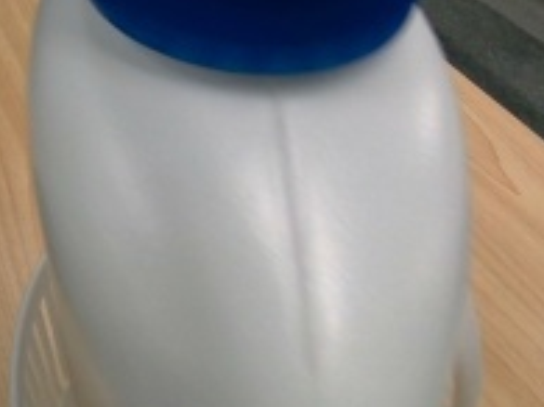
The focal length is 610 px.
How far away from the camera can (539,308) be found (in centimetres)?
30.0

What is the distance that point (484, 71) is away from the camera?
1344 millimetres

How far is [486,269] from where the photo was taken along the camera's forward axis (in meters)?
0.308

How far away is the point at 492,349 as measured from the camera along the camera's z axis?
0.283 m

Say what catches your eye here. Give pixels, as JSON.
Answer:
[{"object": "bottle", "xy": [255, 280]}]

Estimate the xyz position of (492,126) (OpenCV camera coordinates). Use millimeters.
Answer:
(128, -46, 370)

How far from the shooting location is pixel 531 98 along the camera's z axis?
1.309 m

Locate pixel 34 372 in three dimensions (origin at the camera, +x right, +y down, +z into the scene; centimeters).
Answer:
(-9.4, 6.7, 23.7)

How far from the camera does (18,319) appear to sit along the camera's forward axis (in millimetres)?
249

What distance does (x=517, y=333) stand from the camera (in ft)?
0.951

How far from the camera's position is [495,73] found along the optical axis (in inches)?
52.93
